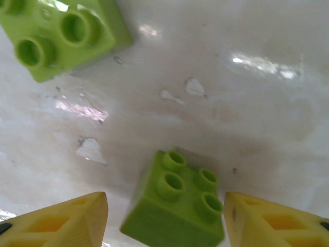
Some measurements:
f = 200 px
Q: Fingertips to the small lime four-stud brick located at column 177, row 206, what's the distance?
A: About 2.5 centimeters
